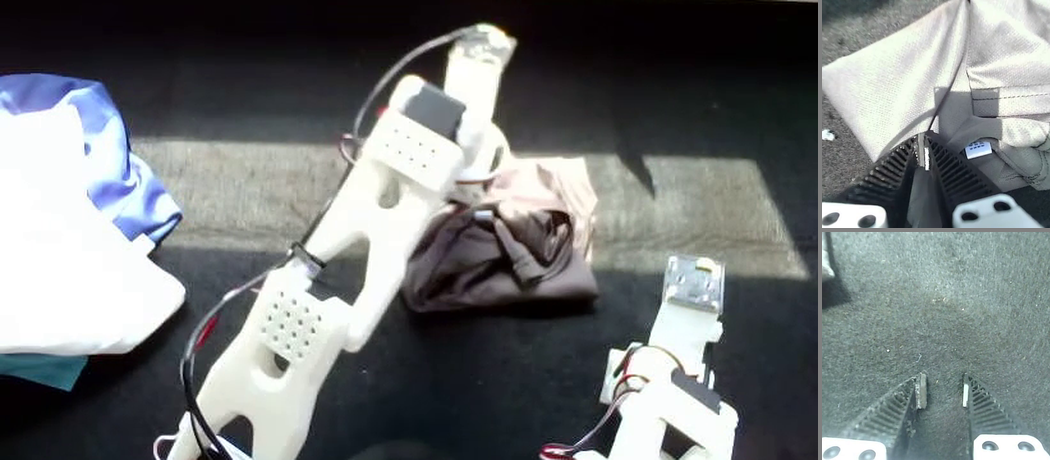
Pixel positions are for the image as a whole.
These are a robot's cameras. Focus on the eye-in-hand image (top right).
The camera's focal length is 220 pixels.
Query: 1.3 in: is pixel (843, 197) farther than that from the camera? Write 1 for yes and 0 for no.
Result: 1
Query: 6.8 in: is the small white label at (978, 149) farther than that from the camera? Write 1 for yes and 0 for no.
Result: 0
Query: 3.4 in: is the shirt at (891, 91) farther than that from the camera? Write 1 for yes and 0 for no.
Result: 1
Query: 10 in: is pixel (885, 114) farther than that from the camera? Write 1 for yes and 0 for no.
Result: 0
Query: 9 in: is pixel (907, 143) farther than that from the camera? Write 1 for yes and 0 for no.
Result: 0
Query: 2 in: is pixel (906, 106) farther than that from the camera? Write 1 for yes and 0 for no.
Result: 1
